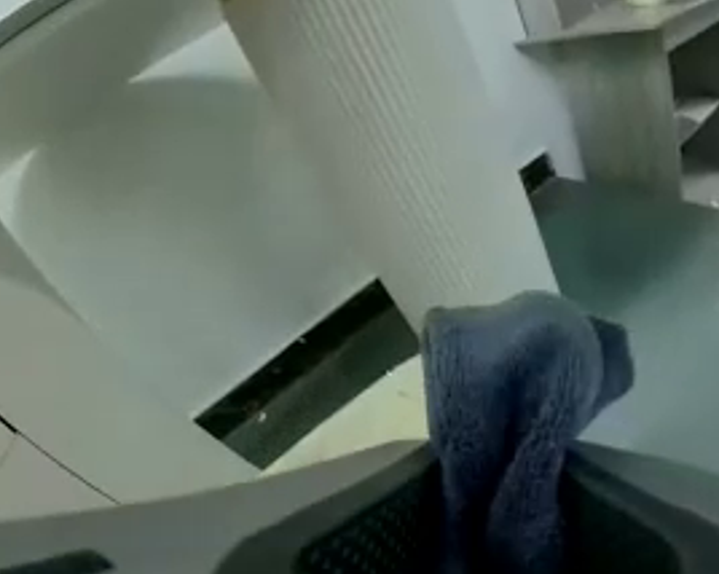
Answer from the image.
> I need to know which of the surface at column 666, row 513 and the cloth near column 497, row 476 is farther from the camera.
cloth near column 497, row 476
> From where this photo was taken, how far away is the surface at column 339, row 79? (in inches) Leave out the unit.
17.0
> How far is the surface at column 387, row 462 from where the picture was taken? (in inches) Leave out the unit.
3.8
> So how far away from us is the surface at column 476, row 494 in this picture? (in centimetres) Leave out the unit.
9.6
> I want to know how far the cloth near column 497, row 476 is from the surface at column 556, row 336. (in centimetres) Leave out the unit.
3.9
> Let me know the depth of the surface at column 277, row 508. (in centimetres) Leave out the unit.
7.9
